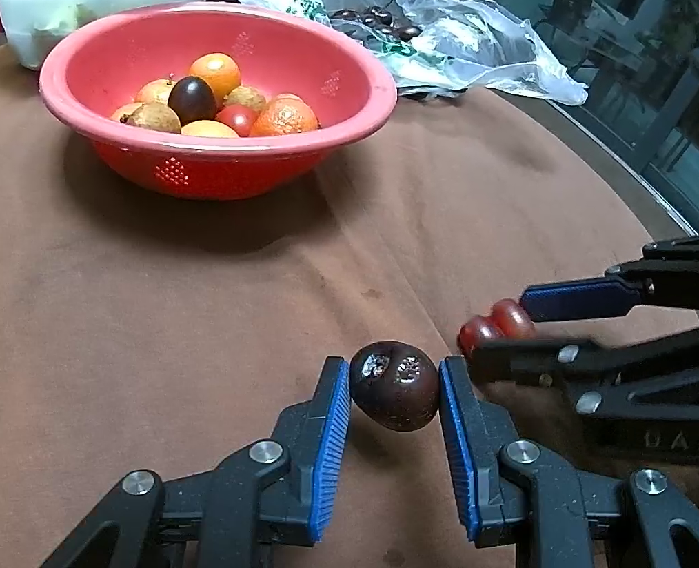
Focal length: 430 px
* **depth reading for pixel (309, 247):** 20.2 cm
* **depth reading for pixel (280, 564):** 11.3 cm
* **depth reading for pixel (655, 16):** 157.0 cm
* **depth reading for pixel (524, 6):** 220.3 cm
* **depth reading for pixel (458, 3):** 33.2 cm
